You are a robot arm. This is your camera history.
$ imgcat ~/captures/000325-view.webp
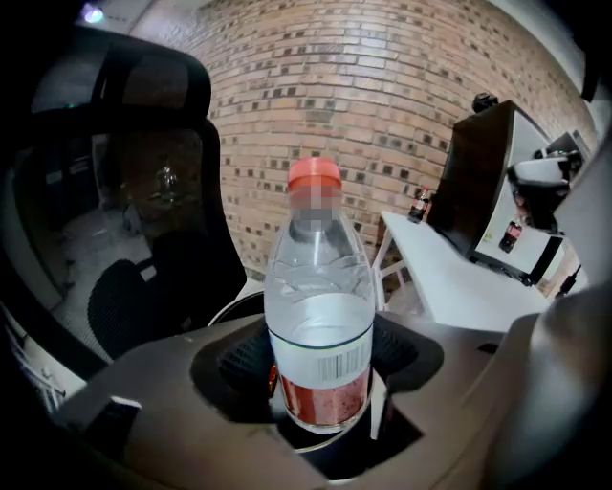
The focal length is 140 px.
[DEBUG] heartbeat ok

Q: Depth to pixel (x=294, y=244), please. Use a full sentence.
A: The distance between the lens and pixel (x=294, y=244) is 7.0cm.
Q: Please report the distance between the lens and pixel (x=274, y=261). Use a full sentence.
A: The camera is separated from pixel (x=274, y=261) by 7.4cm.
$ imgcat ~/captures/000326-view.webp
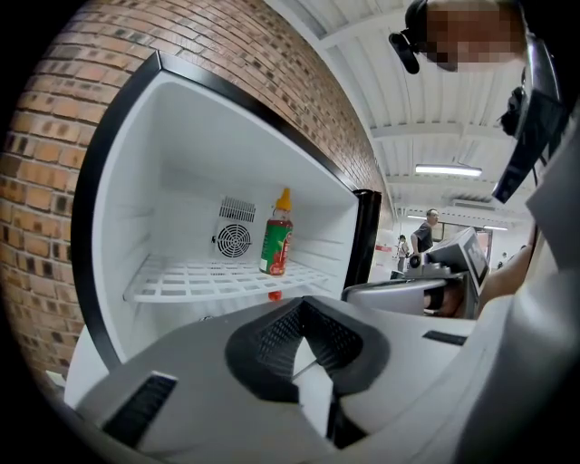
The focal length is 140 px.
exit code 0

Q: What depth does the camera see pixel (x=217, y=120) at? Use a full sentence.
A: Relative to the camera, pixel (x=217, y=120) sits at a depth of 11.2cm.
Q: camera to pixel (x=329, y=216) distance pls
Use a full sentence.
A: The range from the camera to pixel (x=329, y=216) is 32.7cm.
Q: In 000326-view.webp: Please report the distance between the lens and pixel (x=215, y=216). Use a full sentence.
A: The camera sees pixel (x=215, y=216) at a depth of 29.2cm.
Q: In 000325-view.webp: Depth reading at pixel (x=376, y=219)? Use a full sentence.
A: Pixel (x=376, y=219) appears at a camera distance of 64.4cm.
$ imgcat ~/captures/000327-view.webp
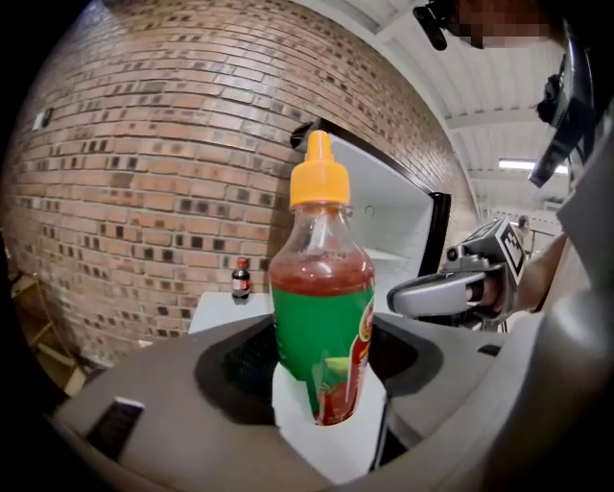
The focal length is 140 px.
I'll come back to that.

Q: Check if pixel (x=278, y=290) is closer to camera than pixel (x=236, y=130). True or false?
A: True.
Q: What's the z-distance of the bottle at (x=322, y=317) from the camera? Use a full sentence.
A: The camera sees the bottle at (x=322, y=317) at a depth of 6.8cm.
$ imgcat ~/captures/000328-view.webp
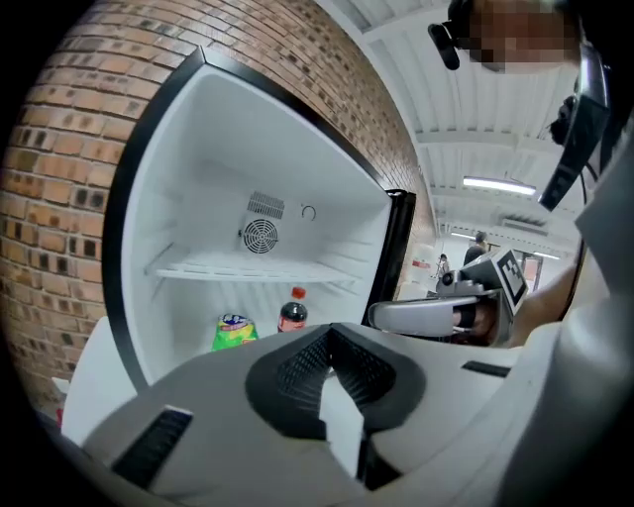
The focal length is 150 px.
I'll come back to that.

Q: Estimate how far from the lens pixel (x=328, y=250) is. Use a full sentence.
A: The image puts pixel (x=328, y=250) at a depth of 39.4cm.
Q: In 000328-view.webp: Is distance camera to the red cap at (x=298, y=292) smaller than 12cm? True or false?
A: False.
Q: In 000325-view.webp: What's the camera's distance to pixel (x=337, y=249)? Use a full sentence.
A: By my estimate, pixel (x=337, y=249) is 6.8cm from the camera.
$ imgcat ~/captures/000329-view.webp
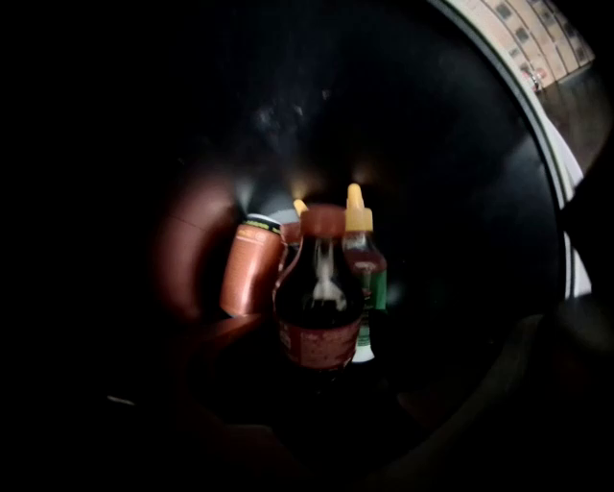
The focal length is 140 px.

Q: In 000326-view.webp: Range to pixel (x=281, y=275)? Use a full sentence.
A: Looking through the camera, pixel (x=281, y=275) is about 26.0cm away.
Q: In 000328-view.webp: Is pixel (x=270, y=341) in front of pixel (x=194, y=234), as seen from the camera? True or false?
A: True.
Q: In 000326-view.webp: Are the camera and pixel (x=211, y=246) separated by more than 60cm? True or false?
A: False.
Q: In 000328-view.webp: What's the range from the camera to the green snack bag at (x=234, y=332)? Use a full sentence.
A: Looking through the camera, the green snack bag at (x=234, y=332) is about 26.0cm away.
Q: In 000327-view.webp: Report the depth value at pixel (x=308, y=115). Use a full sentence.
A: The z-distance from the camera to pixel (x=308, y=115) is 49.0cm.
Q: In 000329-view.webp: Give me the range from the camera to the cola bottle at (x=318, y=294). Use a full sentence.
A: Relative to the camera, the cola bottle at (x=318, y=294) sits at a depth of 7.0cm.
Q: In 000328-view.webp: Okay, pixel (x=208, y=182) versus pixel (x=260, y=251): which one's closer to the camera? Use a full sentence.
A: Of pixel (x=208, y=182) and pixel (x=260, y=251), nearest the camera position is pixel (x=208, y=182).
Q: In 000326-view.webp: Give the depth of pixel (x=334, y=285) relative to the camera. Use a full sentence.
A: By my estimate, pixel (x=334, y=285) is 30.2cm from the camera.
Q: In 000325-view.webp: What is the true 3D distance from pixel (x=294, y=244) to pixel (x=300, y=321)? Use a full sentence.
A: The real-world distance between pixel (x=294, y=244) and pixel (x=300, y=321) is approximately 3.6cm.
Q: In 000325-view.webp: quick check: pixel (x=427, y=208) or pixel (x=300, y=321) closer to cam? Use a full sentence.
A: Measured from the camera, the closer of pixel (x=427, y=208) and pixel (x=300, y=321) is pixel (x=300, y=321).
